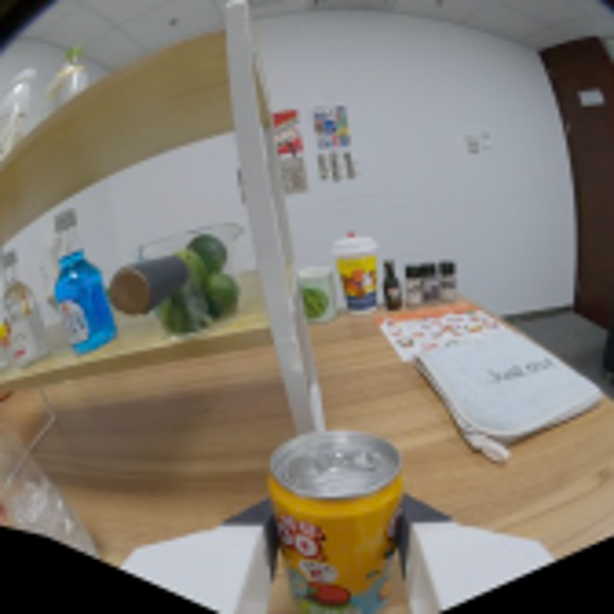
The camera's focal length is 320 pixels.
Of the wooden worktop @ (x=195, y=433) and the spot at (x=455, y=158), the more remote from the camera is the spot at (x=455, y=158).
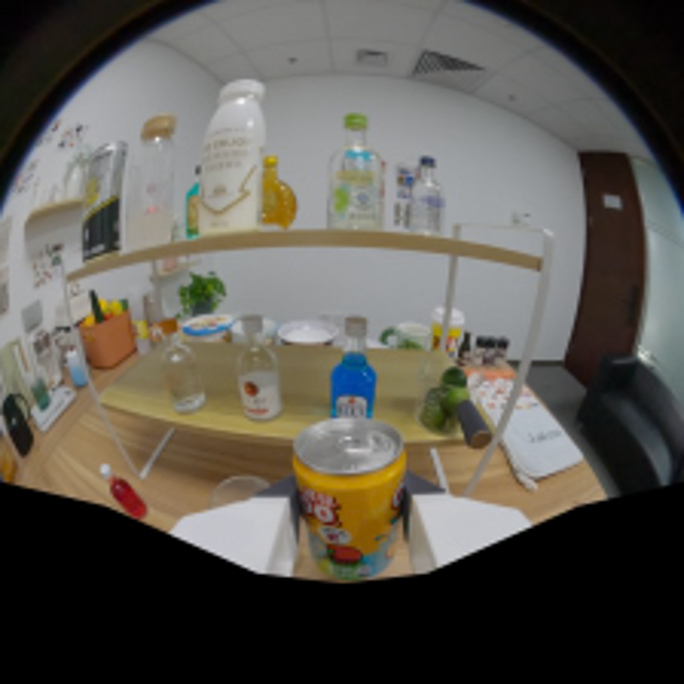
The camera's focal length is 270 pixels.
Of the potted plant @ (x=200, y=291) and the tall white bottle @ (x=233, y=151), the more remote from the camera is the potted plant.
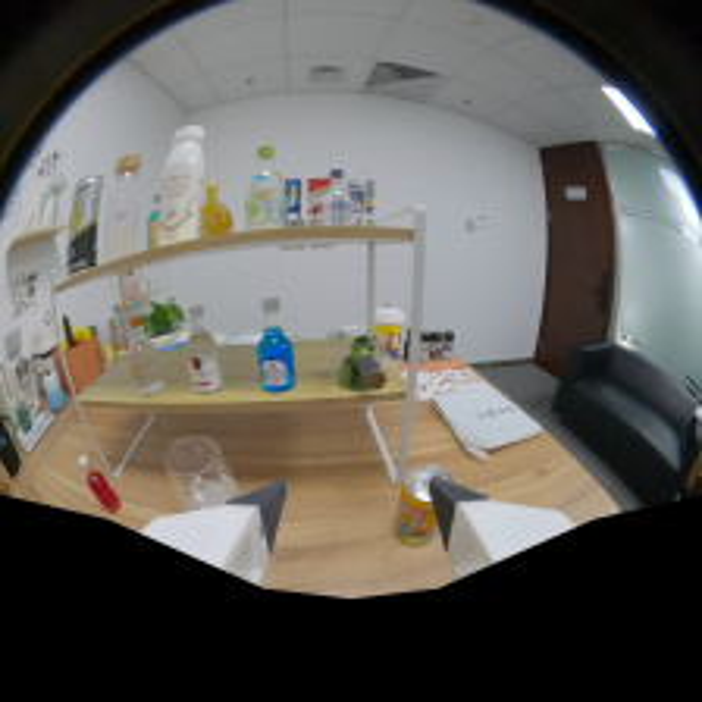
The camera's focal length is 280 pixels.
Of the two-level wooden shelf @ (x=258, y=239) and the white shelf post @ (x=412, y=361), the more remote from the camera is the white shelf post.
